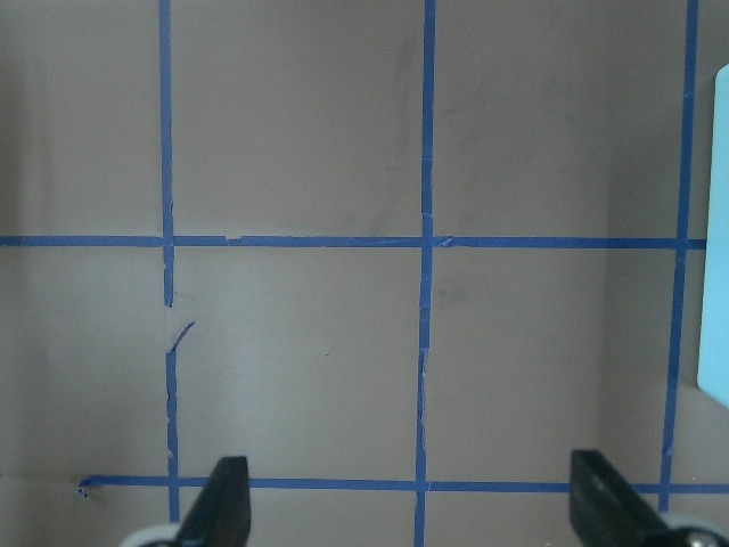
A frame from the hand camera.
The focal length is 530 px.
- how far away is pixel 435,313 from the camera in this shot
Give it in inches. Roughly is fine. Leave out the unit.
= 20
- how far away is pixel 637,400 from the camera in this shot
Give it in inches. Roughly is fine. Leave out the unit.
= 20
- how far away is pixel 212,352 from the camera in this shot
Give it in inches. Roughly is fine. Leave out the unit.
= 20
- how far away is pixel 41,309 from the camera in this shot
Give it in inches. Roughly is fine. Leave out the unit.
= 20
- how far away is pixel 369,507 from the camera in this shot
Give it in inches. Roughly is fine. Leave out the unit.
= 21
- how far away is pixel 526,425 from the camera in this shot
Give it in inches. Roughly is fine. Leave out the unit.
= 20
